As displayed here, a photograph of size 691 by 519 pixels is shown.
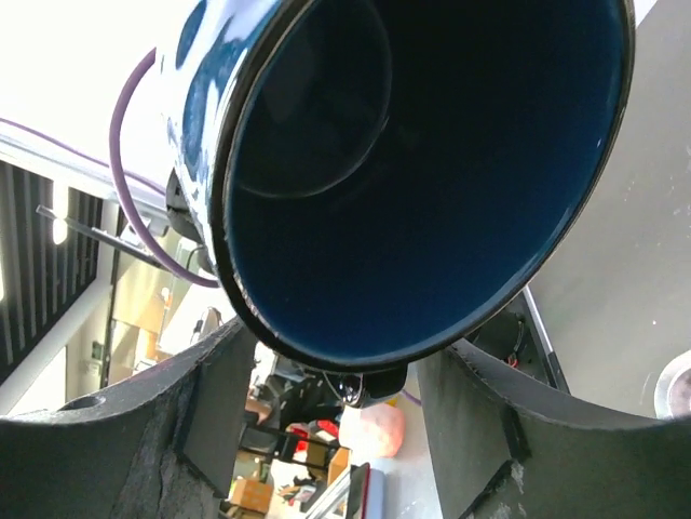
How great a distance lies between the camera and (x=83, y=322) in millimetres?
3970

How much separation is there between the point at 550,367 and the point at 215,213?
0.470 m

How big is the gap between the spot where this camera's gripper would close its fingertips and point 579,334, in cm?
37.9

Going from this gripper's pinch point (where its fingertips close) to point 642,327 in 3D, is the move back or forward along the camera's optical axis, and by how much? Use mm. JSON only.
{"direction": "forward", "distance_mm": 217}

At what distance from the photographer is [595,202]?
48.2 centimetres

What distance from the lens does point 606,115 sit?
3.45 inches

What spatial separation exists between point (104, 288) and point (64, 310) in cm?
38.9

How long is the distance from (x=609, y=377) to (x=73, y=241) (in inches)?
167.46

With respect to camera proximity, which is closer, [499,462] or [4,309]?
[499,462]

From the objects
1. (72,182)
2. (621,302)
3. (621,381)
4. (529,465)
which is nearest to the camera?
(529,465)

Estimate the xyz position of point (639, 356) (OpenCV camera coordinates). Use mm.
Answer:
(253, 80, 359)

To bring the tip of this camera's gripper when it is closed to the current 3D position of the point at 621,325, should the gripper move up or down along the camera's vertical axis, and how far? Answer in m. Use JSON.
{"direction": "down", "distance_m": 0.038}

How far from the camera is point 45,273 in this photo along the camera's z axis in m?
3.469

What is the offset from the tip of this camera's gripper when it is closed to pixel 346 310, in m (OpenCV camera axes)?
(0.004, -0.008, -0.041)

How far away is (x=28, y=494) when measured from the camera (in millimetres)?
45

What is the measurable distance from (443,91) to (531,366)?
0.431 m

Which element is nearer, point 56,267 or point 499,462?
point 499,462

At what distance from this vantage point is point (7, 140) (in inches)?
29.55

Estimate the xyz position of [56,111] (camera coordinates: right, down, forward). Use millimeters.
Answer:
(-494, -259, 716)

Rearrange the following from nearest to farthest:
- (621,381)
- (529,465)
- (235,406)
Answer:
(529,465) < (235,406) < (621,381)

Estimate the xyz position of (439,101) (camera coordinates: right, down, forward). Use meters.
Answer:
(0.028, -0.047, 0.123)

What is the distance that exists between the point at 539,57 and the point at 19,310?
4.164 metres

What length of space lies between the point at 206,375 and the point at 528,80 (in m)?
0.101

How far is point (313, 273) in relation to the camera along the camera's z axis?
11.8 centimetres

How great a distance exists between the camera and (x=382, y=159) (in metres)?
0.143

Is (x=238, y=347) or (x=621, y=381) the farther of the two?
(x=621, y=381)

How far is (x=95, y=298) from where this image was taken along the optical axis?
405.0 cm
